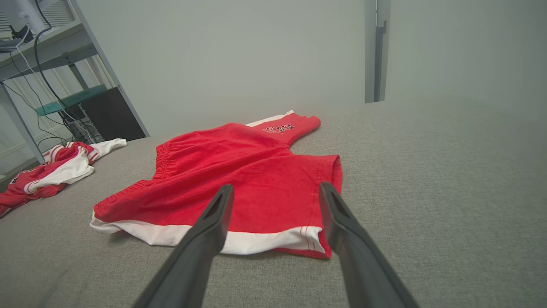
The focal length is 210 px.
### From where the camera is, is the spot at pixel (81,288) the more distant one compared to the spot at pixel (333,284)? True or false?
True.

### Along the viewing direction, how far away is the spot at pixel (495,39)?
57.1 centimeters.

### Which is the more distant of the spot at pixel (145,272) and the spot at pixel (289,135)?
The spot at pixel (289,135).

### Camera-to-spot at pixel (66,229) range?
30.7 centimeters.

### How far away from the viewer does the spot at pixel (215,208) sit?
8.9 centimeters.

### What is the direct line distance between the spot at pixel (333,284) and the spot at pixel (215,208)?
13.6 centimeters.

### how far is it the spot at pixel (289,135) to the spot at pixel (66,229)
37.1 centimeters.

